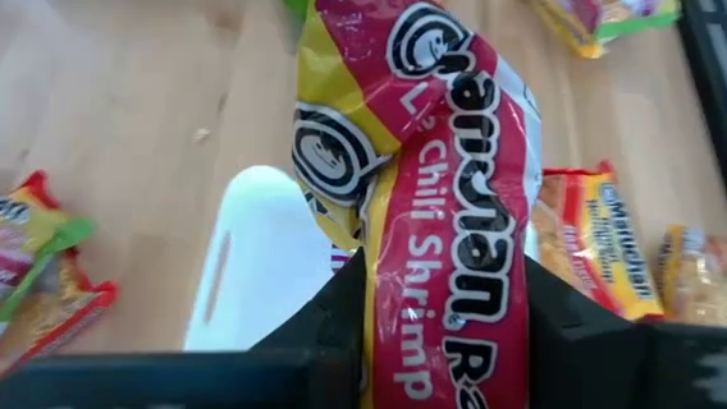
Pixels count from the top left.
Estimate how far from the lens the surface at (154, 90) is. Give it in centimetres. It's about 36.2 cm away.
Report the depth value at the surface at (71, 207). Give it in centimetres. It's about 31.9 cm away.
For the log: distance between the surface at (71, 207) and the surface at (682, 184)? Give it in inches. Around 21.0 in.
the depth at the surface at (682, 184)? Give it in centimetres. 38.4 cm.
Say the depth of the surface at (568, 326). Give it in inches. Its depth is about 2.5 in.
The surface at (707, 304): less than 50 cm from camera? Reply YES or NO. YES.
